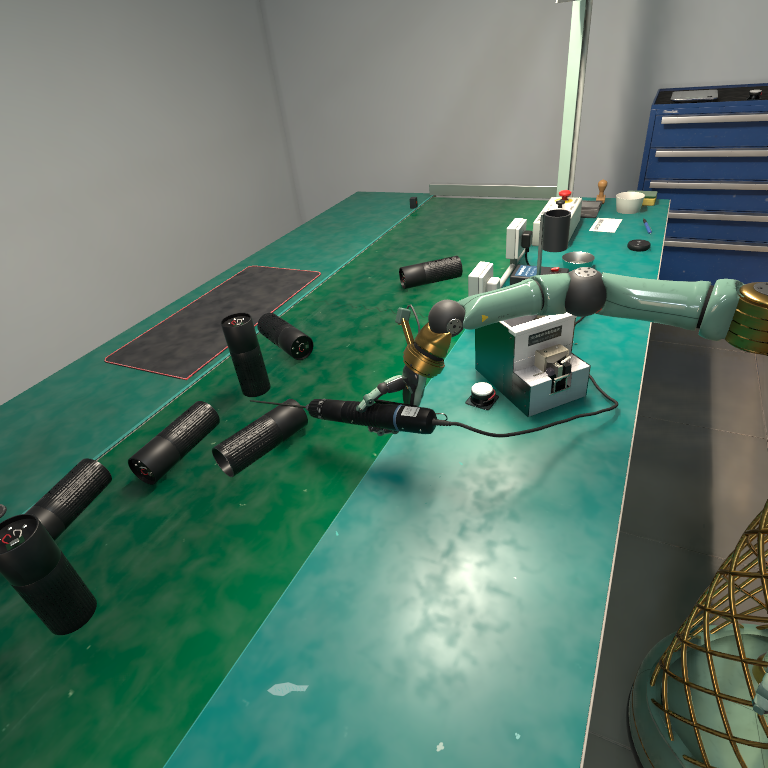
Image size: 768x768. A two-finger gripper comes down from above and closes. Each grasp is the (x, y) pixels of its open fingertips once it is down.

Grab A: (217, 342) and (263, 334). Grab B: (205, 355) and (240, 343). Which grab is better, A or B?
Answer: A

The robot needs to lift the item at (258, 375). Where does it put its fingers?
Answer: [[220, 342], [260, 335]]

